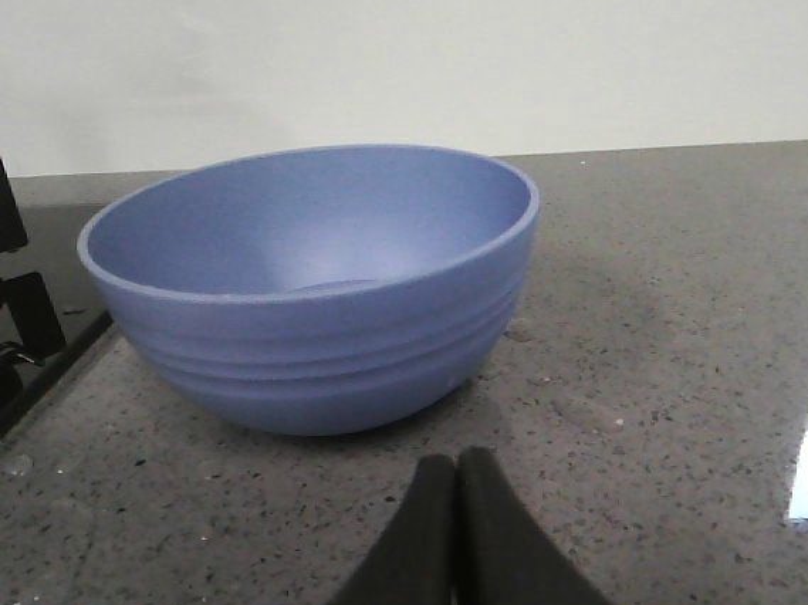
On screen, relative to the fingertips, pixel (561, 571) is lower.
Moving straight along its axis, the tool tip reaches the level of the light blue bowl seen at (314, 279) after 200 millimetres.
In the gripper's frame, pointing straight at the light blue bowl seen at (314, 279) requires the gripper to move down.
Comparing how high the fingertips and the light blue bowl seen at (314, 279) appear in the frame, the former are lower.
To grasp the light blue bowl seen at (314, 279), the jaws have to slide left.
